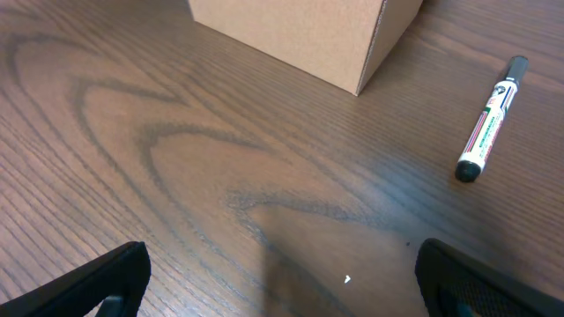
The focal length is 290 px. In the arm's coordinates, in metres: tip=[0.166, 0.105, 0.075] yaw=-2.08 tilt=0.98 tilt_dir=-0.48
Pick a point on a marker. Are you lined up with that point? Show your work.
Marker: at (471, 165)
Going straight down, the gripper lands at: (284, 292)
Error right in the picture ~ 0.126 m
Error up in the picture ~ 0.076 m
Picture right, in the arm's axes = (cos(yaw), sin(yaw)) = (cos(-2.08), sin(-2.08)) = (-0.487, -0.873)
Picture up, in the arm's axes = (-sin(yaw), cos(yaw)) = (0.873, -0.487)
Move = error right * picture right + error up * picture up = 0.126 * (-0.487, -0.873) + 0.076 * (0.873, -0.487) = (0.005, -0.147) m
New position = tip + move = (0.166, 0.105) + (0.005, -0.147) = (0.171, -0.042) m
Distance to move = sqrt(0.005**2 + (-0.147)**2) = 0.147 m
Lined up (within 0.02 m)? 0.147 >= 0.02, so no
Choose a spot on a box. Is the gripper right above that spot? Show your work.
Box: at (333, 36)
Going straight down, the gripper lands at: (284, 292)
Error right in the picture ~ 0.036 m
Error up in the picture ~ 0.165 m
Picture right, in the arm's axes = (cos(yaw), sin(yaw)) = (cos(-2.08), sin(-2.08)) = (-0.487, -0.873)
Picture up, in the arm's axes = (-sin(yaw), cos(yaw)) = (0.873, -0.487)
Move = error right * picture right + error up * picture up = 0.036 * (-0.487, -0.873) + 0.165 * (0.873, -0.487) = (0.127, -0.112) m
New position = tip + move = (0.166, 0.105) + (0.127, -0.112) = (0.293, -0.007) m
Distance to move = sqrt(0.127**2 + (-0.112)**2) = 0.169 m
Lined up (within 0.02 m)? 0.169 >= 0.02, so no
